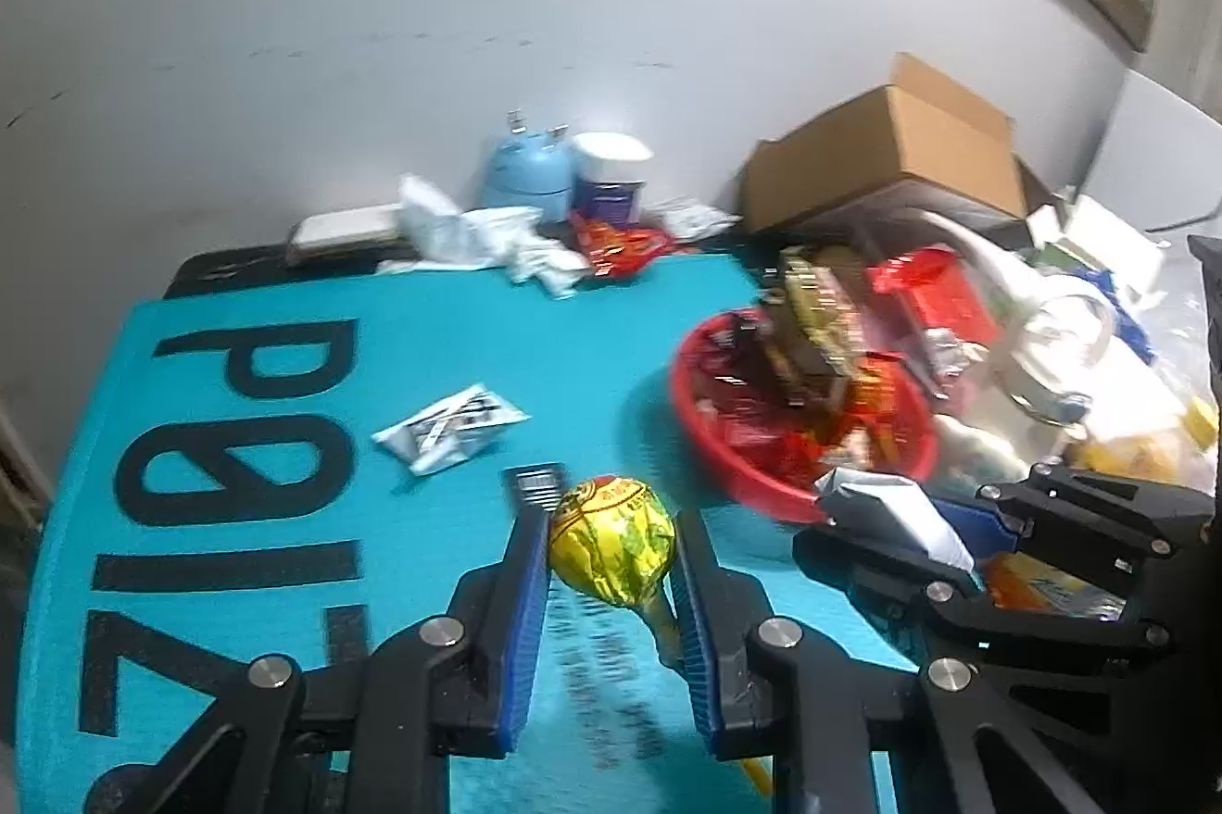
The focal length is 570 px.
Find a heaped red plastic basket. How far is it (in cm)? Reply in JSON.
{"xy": [743, 481], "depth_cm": 30.0}
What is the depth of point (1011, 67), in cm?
59.2
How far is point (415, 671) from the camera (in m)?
0.070
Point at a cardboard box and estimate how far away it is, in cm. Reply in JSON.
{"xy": [918, 143], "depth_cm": 41.2}
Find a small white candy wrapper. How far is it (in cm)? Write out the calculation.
Pixel: (449, 431)
Edges: (398, 457), (507, 401)
Span in the image = √((507 - 398)² + (457 - 401)²) = 123 px
Real span ≈ 7.4 cm
Depth = focal length × real span / span in the image = 570 × 7.4 / 123 = 34.3 cm
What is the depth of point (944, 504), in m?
0.147
